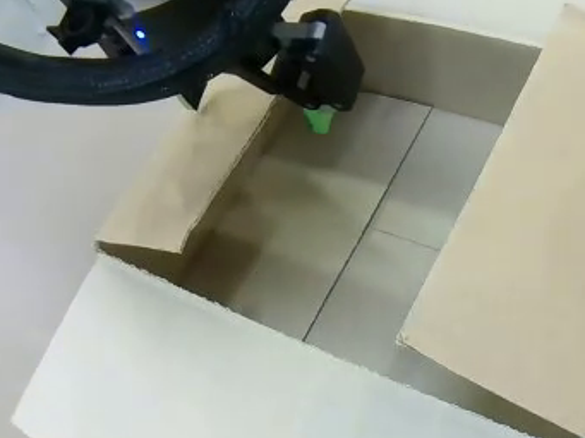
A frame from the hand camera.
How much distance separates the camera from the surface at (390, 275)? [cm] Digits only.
44.1
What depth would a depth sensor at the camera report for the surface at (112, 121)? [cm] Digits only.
63.7
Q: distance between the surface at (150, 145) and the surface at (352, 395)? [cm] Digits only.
37.4
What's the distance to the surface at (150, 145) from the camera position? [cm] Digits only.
59.6
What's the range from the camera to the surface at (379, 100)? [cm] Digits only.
53.3
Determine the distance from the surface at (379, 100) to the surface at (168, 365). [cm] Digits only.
30.0
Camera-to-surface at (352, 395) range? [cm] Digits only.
30.5
